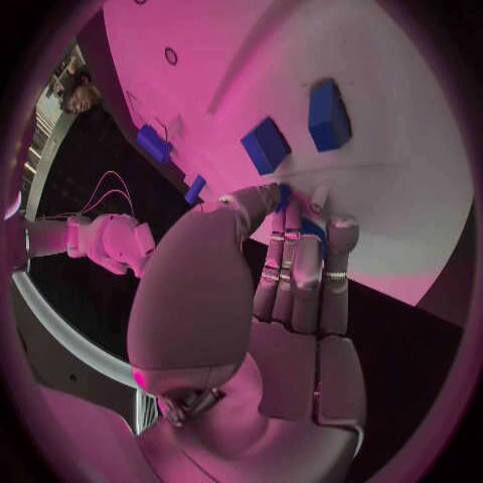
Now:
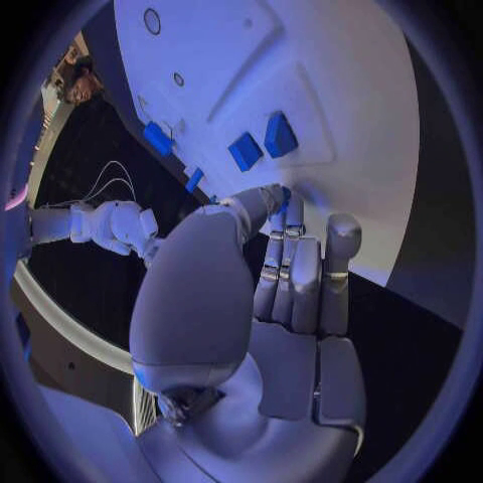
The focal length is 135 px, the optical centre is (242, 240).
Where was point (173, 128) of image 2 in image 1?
[168, 127]
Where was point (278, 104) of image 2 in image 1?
[326, 70]
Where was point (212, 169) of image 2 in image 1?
[216, 176]
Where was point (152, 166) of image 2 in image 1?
[152, 177]
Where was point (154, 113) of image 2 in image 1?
[146, 111]
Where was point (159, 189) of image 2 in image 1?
[159, 201]
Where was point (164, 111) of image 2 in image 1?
[157, 106]
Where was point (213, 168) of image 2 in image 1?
[217, 175]
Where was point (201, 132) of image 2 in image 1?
[202, 129]
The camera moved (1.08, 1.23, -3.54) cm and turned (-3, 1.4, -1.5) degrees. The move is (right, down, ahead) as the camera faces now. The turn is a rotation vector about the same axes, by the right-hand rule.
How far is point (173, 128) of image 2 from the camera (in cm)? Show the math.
Same point in image 1: (168, 127)
Lens distortion: too large to triangulate
Depth ≈ 13.8 cm
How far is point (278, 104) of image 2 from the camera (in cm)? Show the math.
Same point in image 1: (326, 70)
Lens distortion: too large to triangulate
Depth ≈ 6.2 cm
